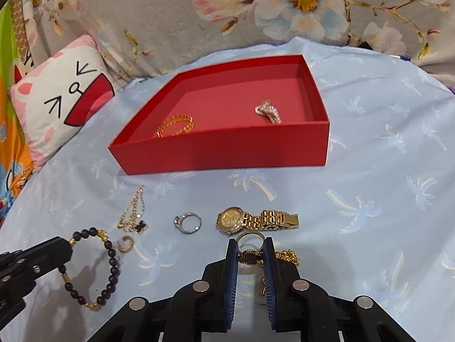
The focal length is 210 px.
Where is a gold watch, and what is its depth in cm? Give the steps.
Pixel: (233, 219)
Edge pixels: (216, 222), (295, 214)
Apparent size = sqrt((295 - 216)**2 + (222 - 214)**2) = 79 px
Physical size ~ 6.3 cm
Depth = focal length * physical size / apparent size = 210 * 6.3 / 79 = 16.7 cm
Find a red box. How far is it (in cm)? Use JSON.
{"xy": [220, 96], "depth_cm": 33.3}
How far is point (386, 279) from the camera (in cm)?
11.5
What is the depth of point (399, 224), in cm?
13.9
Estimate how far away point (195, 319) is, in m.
0.061
